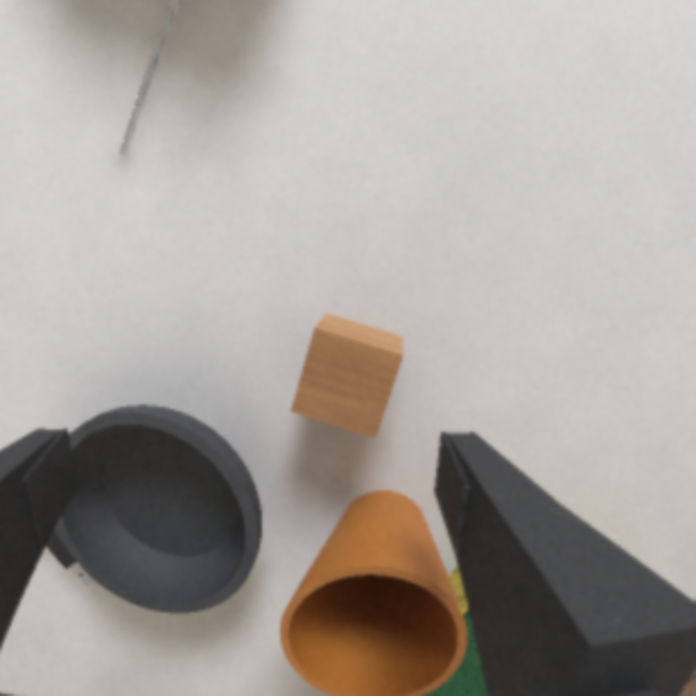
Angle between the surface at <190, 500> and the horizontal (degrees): 0°
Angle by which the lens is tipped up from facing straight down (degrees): 14°
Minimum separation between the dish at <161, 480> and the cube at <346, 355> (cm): 3.0 centimeters
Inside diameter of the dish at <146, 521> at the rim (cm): 7.6 centimeters
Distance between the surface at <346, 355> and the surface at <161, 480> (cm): 9.9 centimeters
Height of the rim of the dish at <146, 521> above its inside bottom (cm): 2.3 centimeters
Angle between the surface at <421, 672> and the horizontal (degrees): 81°
